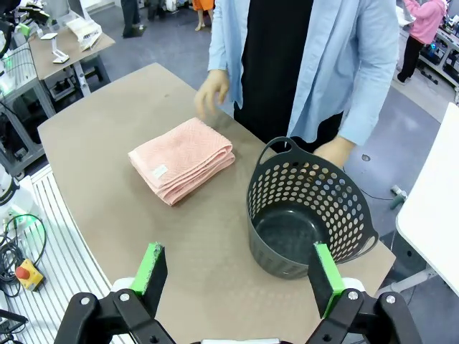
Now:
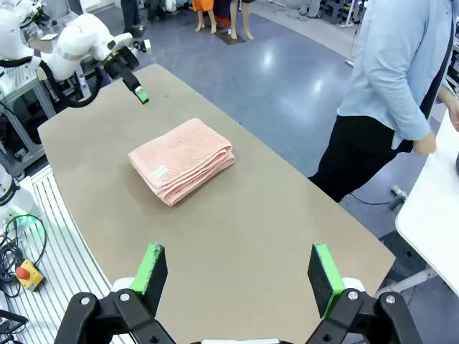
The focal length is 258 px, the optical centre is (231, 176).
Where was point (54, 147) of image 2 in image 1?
[54, 147]
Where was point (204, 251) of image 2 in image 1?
[204, 250]
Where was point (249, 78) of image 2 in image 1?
hidden
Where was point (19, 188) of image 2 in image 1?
[18, 187]
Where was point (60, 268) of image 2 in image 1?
[60, 267]
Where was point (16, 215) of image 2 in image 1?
[16, 214]
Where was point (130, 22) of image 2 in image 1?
[130, 21]
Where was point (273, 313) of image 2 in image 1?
[273, 313]
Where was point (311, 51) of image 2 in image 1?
hidden
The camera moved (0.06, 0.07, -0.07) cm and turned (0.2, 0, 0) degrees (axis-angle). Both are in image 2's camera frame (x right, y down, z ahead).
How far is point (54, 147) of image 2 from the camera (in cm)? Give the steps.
Match in image 1: (54, 147)
Lens distortion: too large to triangulate
Estimated depth: about 76.1 cm
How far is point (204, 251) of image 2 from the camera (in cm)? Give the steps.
Match in image 1: (204, 250)
Lens distortion: small
With the camera's turn undone = (204, 250) rotated by (-0.2, 0, 0) degrees = (204, 251)
Disparity in x = 204 - 204 = 0 px, too small to triangulate
Estimated depth: about 59.6 cm
